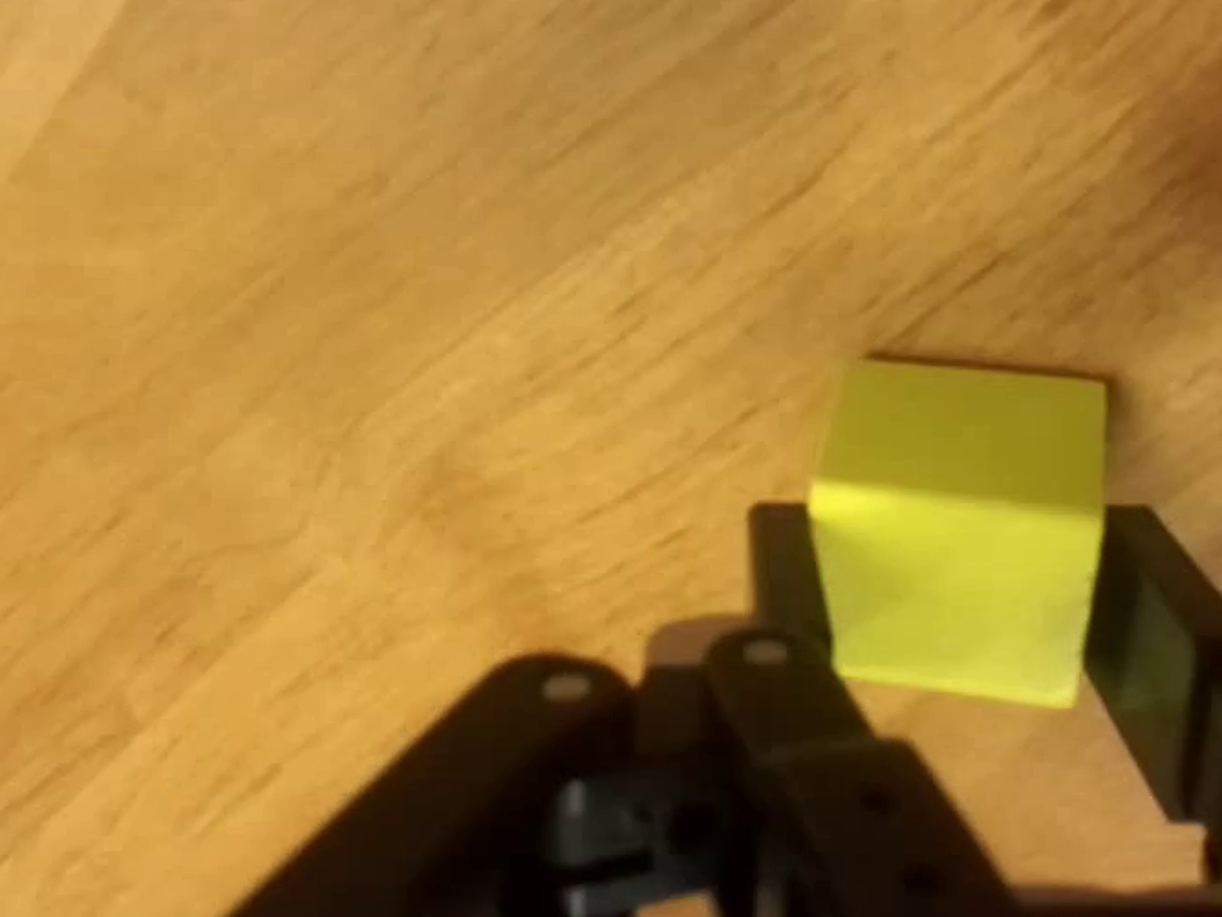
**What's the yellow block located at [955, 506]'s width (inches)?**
roughly 1.3 in

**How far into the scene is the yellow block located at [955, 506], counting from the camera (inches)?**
roughly 6.2 in

